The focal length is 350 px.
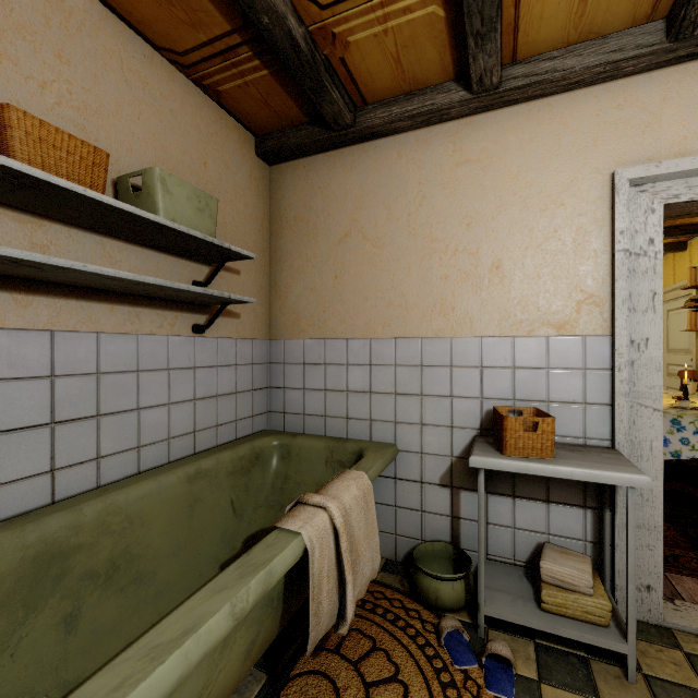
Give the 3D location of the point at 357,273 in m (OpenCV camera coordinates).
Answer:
(0.06, -0.52, 2.40)

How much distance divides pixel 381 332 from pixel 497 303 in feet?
2.41

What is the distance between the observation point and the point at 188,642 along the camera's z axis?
0.73 metres

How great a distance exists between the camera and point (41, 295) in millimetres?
1349

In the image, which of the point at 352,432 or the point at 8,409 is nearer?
the point at 8,409

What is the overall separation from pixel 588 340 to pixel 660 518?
3.10 feet

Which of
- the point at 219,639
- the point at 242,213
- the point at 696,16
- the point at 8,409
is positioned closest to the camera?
the point at 219,639

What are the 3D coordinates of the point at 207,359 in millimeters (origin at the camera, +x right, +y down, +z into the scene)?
(-857, 63, 2117)

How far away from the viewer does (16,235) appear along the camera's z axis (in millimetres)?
1278

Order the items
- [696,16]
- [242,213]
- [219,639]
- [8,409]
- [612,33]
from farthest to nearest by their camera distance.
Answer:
[242,213] > [612,33] > [696,16] > [8,409] > [219,639]

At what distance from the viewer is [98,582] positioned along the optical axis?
1.38m

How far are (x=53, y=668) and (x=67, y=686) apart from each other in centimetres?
8

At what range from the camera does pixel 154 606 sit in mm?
1525

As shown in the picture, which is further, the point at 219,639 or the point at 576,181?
the point at 576,181

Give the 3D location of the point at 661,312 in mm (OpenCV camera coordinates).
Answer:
(1569, -184, 1753)

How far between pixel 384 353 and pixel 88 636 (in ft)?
6.22

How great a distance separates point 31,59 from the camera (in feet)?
4.32

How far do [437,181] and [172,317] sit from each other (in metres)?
1.78

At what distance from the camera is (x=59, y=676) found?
3.93 ft

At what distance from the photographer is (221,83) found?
2.02m

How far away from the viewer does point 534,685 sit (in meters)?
1.44

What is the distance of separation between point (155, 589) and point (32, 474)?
727 mm

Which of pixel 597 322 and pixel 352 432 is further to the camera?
pixel 352 432
